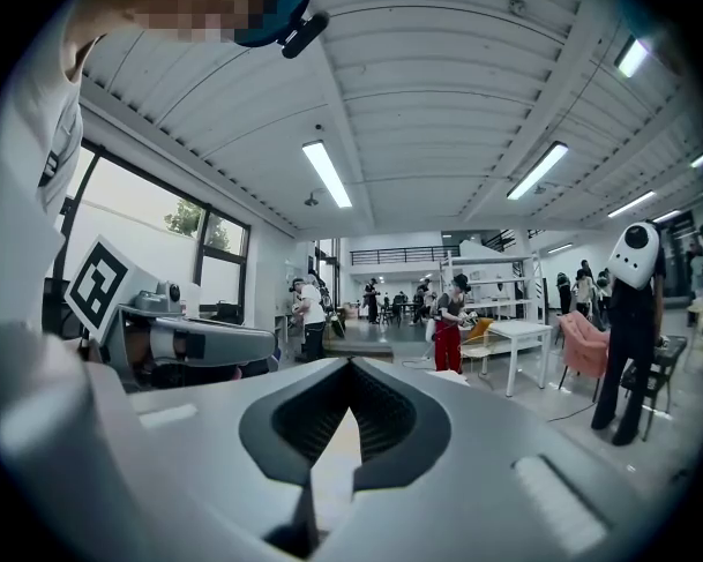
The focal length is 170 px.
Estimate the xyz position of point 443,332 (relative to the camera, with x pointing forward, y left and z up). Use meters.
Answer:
(2.092, -1.201, -0.685)

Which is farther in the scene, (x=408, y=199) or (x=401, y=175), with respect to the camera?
(x=408, y=199)

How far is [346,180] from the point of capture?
228.1cm

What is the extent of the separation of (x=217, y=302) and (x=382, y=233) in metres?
3.361

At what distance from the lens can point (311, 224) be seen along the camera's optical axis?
3779 millimetres

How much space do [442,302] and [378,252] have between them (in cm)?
262.3

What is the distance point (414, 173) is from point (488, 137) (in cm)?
103.5

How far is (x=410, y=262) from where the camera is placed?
14.171 feet

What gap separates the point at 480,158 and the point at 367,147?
1.446 metres

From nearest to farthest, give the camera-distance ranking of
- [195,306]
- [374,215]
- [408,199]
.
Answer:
[195,306] → [408,199] → [374,215]

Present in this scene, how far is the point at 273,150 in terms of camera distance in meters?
1.622

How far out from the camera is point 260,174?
2012 mm

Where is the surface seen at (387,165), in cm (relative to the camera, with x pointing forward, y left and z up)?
(196.2, -45.7, 147.1)

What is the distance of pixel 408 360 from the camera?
298.8cm

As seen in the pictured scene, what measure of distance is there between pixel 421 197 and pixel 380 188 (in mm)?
777

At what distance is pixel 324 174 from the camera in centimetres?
164.9

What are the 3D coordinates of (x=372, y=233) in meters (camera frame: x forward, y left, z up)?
(3.685, -0.449, 1.022)

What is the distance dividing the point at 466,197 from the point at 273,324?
3.937 m

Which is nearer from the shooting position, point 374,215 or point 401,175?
point 401,175

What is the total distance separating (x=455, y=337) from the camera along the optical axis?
205.4 cm

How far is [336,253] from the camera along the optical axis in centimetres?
446.5

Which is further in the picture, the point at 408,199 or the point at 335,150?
the point at 408,199

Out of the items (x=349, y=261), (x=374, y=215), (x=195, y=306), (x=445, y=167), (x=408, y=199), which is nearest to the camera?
(x=195, y=306)
